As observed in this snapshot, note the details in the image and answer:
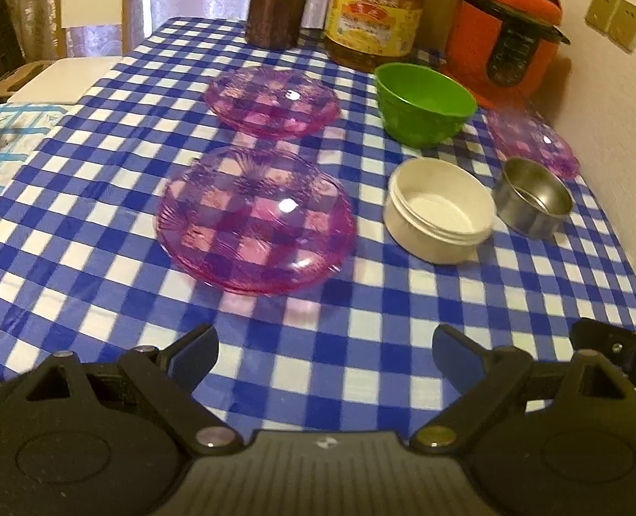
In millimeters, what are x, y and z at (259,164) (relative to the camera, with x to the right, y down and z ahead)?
(-67, -108, 421)

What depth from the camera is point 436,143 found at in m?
0.488

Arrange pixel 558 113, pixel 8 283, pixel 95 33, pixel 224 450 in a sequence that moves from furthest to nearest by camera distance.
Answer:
pixel 95 33, pixel 558 113, pixel 8 283, pixel 224 450

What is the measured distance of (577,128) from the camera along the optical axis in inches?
22.43

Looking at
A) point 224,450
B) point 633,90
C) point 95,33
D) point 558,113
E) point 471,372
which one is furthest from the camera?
point 95,33

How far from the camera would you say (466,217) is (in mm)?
416

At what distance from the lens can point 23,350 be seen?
23.3 cm

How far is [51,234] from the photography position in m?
0.308

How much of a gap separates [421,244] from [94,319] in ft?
0.998

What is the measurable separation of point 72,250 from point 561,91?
87.4cm

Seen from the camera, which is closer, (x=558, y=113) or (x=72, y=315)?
(x=72, y=315)

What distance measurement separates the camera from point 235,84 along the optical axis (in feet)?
1.723

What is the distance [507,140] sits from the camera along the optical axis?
1.820 feet

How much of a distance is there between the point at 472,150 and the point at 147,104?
48.6 centimetres

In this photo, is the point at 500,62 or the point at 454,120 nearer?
the point at 454,120

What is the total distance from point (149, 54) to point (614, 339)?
74.0cm

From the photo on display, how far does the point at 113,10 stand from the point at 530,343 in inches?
64.59

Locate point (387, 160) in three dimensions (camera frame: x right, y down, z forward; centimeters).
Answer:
(8.8, -12.4, 46.5)

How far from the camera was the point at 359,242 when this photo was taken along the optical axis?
371 mm

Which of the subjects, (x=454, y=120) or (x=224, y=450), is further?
(x=454, y=120)

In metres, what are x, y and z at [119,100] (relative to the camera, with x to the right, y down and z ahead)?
(-0.292, -0.226, 0.460)

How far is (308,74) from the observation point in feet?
1.916

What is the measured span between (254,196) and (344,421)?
0.241 metres
